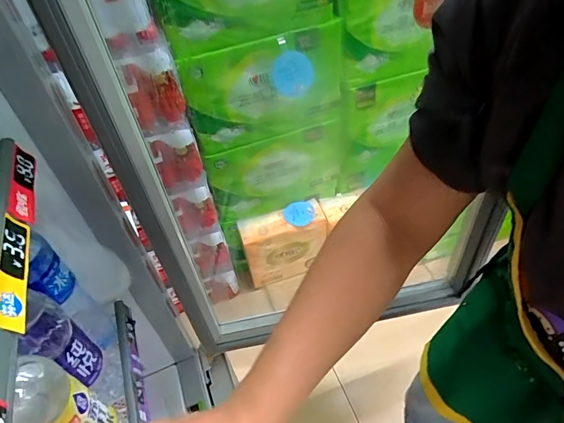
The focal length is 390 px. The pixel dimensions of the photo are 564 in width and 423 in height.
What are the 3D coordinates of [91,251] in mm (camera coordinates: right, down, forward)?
(-247, 52, 507)

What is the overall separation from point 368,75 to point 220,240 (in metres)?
0.61

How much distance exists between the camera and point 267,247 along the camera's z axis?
46.83 inches

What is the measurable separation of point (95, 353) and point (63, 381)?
82 mm

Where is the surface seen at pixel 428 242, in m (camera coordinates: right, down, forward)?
(0.126, 0.027, 0.337)

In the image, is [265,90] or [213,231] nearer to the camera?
[265,90]

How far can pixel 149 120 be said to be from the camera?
0.86 meters

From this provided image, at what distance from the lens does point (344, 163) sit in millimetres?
1248

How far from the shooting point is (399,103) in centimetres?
110.6

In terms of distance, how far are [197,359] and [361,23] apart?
834 mm

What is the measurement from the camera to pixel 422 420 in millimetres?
668

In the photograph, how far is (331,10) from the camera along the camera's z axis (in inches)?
34.58

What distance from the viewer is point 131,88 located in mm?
791

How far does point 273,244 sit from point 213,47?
57.8cm

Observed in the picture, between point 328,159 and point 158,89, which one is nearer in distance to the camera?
point 158,89

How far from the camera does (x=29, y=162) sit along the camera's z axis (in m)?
0.37

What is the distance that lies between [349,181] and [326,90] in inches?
12.05

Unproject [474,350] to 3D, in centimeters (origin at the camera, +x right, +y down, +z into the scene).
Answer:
(26.8, 19.4, 54.3)

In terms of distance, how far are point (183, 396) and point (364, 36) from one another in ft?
2.93

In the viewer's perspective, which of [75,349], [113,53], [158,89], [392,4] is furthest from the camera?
[392,4]

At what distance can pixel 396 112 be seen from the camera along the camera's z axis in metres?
1.11

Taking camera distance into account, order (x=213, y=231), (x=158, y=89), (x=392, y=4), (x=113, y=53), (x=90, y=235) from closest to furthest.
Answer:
(x=90, y=235) < (x=113, y=53) < (x=158, y=89) < (x=392, y=4) < (x=213, y=231)

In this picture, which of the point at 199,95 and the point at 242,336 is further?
the point at 199,95
